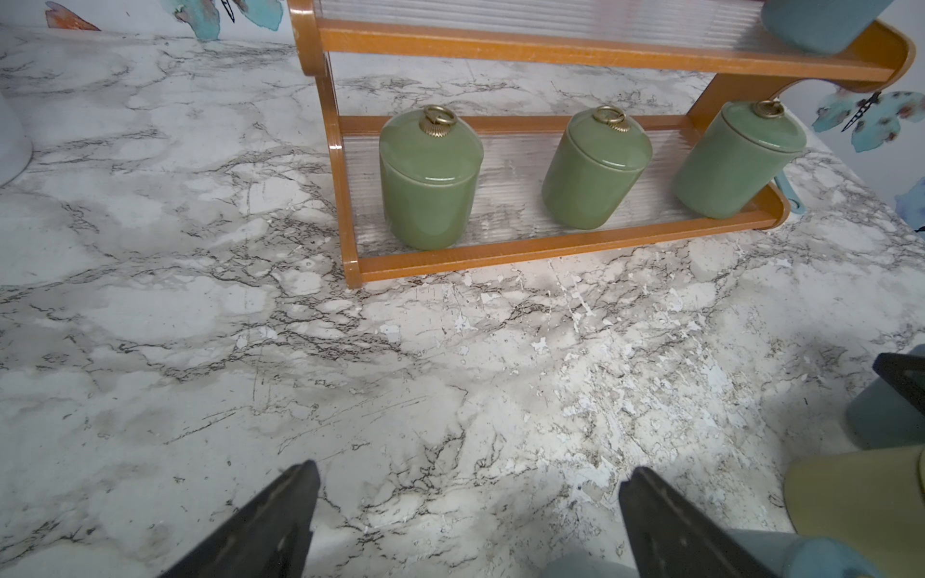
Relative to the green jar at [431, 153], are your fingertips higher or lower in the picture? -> Lower.
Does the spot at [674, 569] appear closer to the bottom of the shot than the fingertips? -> Yes.
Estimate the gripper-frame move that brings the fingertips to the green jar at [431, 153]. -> 2.3 cm left, 6.9 cm up, 16.9 cm forward.
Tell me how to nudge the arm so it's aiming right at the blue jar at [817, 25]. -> 27.6 cm right, 15.0 cm up.
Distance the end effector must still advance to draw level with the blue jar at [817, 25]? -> Roughly 25.6 cm.
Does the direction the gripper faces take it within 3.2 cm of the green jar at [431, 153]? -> No.
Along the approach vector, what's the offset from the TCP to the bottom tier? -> Roughly 25.3 cm.
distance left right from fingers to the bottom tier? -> 4.5 cm right.
